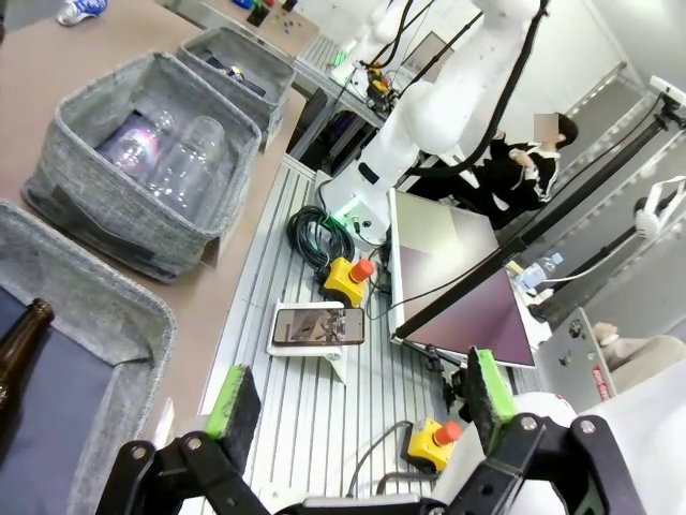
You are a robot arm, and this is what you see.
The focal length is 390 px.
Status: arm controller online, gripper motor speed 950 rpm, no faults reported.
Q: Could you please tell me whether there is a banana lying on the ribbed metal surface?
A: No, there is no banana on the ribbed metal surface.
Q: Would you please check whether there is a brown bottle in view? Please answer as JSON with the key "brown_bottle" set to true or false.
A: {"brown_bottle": true}
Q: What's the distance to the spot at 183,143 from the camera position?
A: 47.0 cm
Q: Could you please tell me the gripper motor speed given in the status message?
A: The gripper motor speed is 950 rpm.
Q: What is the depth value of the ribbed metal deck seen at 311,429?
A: 56.0 cm
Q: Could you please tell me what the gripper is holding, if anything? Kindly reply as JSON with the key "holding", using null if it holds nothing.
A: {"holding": null}
